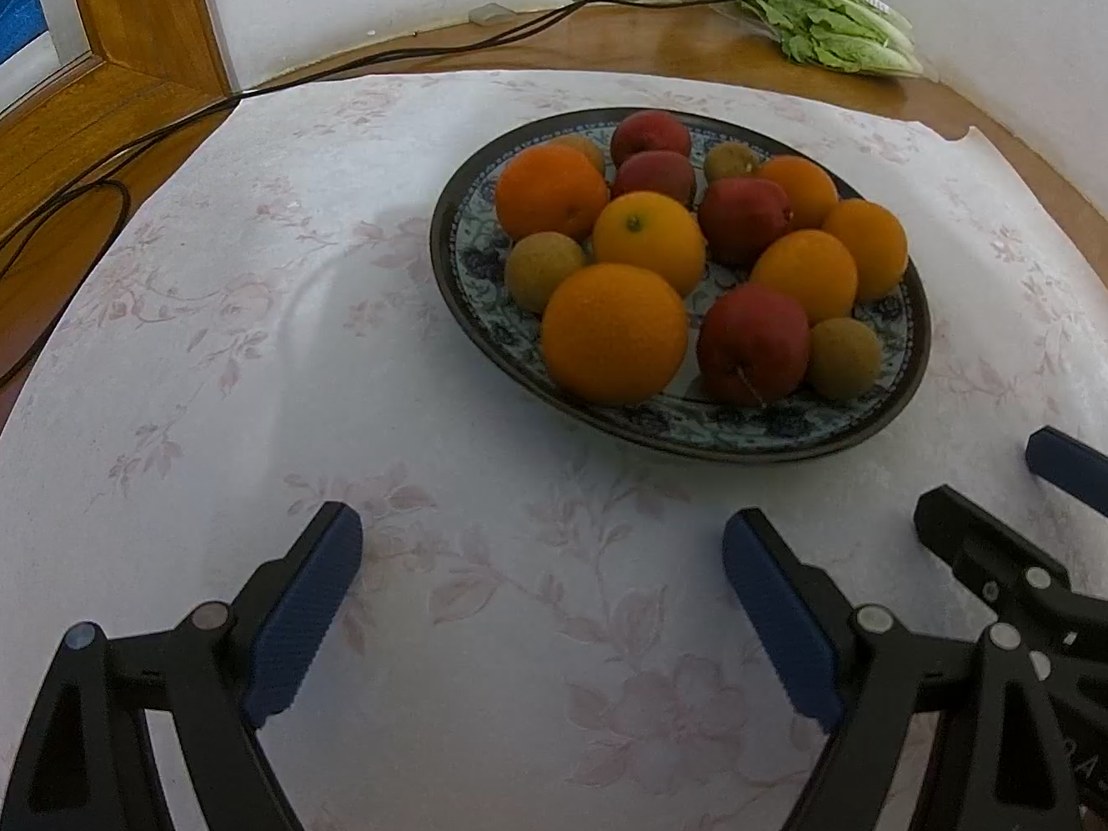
camera-frame move from the blue patterned plate at x=679, y=421 to the small yellow fruit at x=541, y=259: 3.5 centimeters to the left, 4.3 centimeters up and 1.2 centimeters forward
Sliding the white flowered cloth at x=541, y=692 over to the blue patterned plate at x=679, y=421 would move it in the image in this vertical direction: up.
